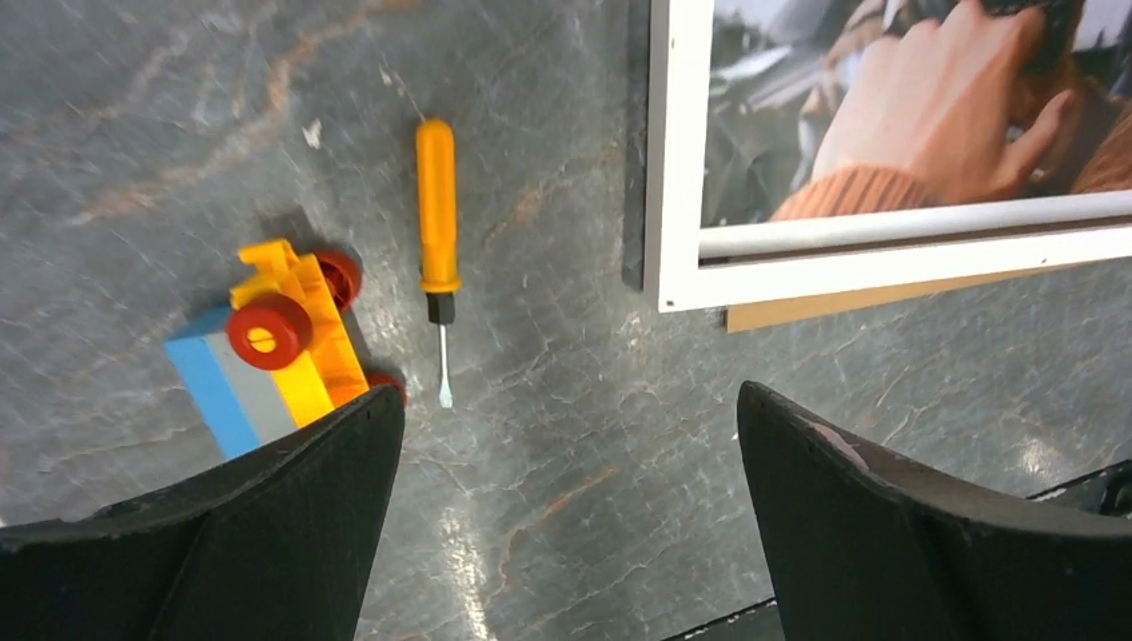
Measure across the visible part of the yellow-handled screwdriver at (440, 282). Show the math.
Real span ≈ 14.1 cm
Endpoints: (436, 120), (444, 406)
Span in the image = sqrt((444 - 436)^2 + (406 - 120)^2) = 286 px
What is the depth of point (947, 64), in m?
0.305
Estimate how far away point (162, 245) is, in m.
0.239
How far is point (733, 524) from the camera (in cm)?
39.7
